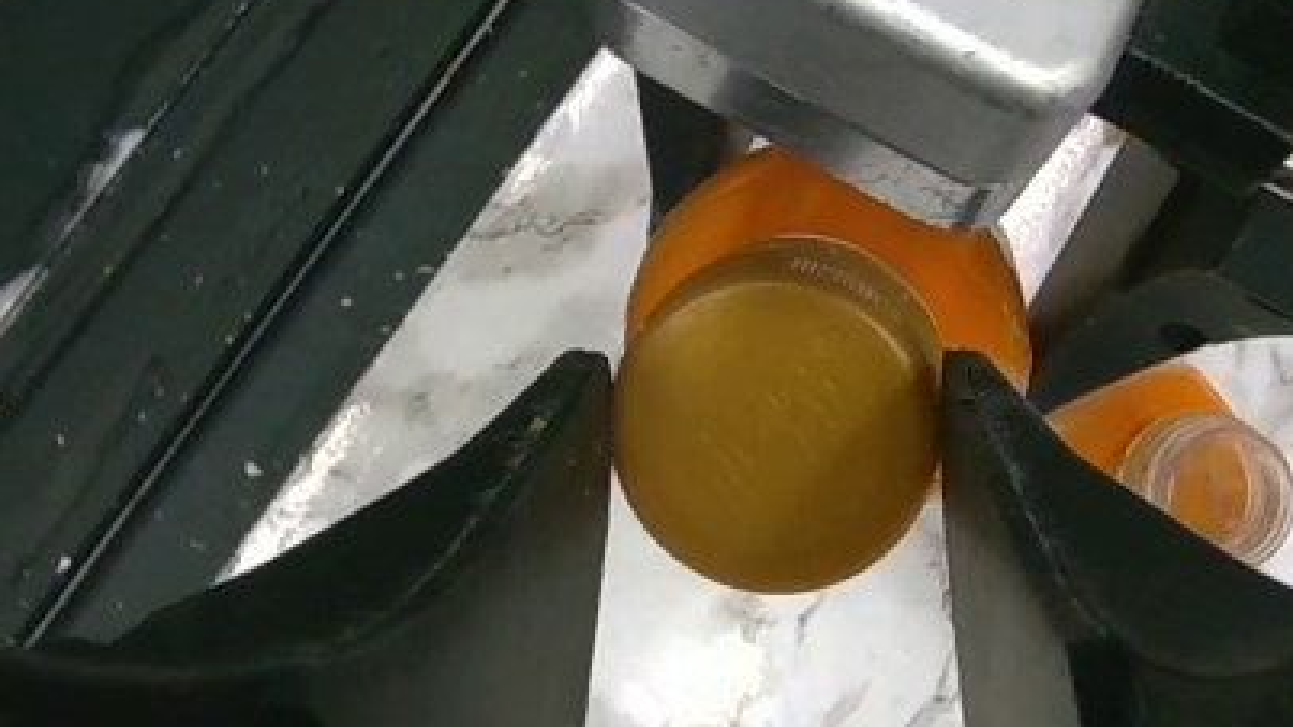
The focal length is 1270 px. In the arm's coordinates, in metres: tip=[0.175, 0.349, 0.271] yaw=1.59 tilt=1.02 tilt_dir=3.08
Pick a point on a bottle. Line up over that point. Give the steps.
Bottle: at (796, 310)
Where the gripper would land: (777, 385)
Gap right in the image: about 0.001 m
Gap up in the image: about 0.009 m
Image right, in the arm's axes = (cos(yaw), sin(yaw)) = (cos(1.59), sin(1.59)) = (-0.019, 1.000)
Image up, in the arm's axes = (-sin(yaw), cos(yaw)) = (-1.000, -0.019)
Move = gap right * image right + gap up * image up = 0.001 * (-0.019, 1.000) + 0.009 * (-1.000, -0.019) = (-0.009, 0.001) m
Target = tip + move = (0.175, 0.349) + (-0.009, 0.001) = (0.166, 0.350) m
Distance to move = sqrt((-0.009)^2 + 0.001^2) = 0.009 m
Lined up already (within 0.02 m)? 0.009 < 0.02, so yes
